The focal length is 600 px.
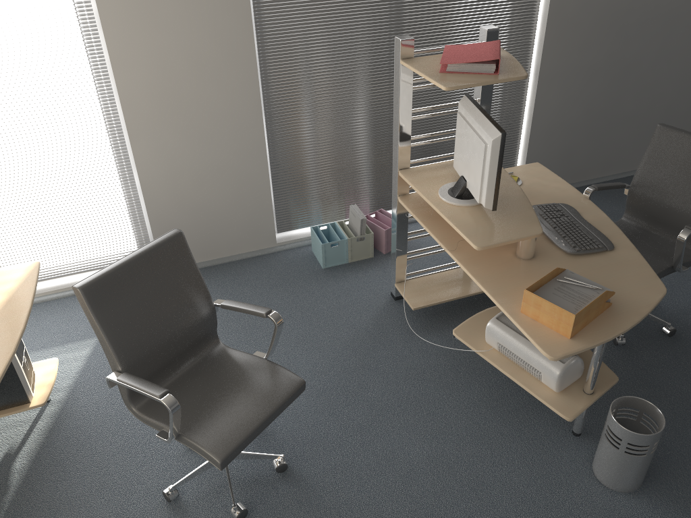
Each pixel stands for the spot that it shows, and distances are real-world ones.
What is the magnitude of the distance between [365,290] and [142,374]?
5.75 feet

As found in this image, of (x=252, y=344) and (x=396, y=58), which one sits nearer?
(x=396, y=58)

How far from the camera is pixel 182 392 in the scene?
7.96 ft

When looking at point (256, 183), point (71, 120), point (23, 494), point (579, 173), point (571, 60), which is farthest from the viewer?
point (579, 173)

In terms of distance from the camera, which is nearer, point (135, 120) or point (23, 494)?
point (23, 494)

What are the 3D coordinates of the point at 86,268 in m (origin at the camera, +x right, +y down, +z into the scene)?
(-1.68, 0.06, 3.88)

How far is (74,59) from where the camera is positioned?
3235mm

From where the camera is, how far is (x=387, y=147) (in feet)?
13.8

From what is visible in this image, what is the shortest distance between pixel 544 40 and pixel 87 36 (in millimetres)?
2912

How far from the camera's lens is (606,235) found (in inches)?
114

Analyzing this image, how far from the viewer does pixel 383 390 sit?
122 inches

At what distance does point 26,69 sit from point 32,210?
2.77 feet

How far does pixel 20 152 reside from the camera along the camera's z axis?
3.38 meters

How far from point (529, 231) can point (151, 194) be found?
90.4 inches

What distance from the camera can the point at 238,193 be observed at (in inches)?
154

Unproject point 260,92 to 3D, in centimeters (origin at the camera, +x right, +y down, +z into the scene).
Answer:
(-53, -104, 376)

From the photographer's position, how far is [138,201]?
378 centimetres

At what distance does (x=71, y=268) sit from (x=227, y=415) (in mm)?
2131

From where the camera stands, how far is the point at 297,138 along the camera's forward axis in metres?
3.92

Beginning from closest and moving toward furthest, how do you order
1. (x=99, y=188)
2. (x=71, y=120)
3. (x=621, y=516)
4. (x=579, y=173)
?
(x=621, y=516) < (x=71, y=120) < (x=99, y=188) < (x=579, y=173)

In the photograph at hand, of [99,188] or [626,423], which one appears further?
[99,188]

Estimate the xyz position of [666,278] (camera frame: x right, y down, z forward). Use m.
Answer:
(2.05, 0.12, 3.82)

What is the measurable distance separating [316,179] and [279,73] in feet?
2.53
